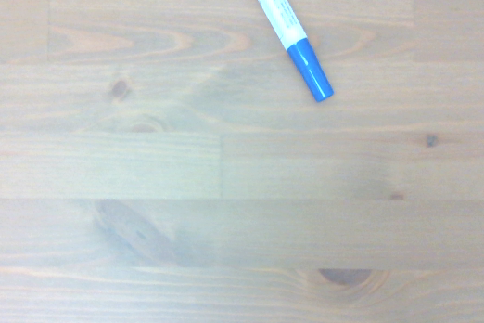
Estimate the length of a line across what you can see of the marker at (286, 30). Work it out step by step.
True size ≈ 1.5 cm
Edge pixels: (278, 36), (299, 24)
Size in pixels = √((299 − 278)² + (36 − 24)²) = 24 px
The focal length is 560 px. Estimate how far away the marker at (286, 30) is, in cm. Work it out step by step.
Distance from the camera = focal length × true size ÷ size in pixels = 560 × 1.5 ÷ 24 = 35.0 cm
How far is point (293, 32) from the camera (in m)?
0.36
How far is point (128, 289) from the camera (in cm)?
37.4
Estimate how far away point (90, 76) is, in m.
0.38
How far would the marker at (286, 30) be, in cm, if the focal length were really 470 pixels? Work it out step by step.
Distance from the camera = focal length × true size ÷ size in pixels = 470 × 1.5 ÷ 24 = 29.4 cm
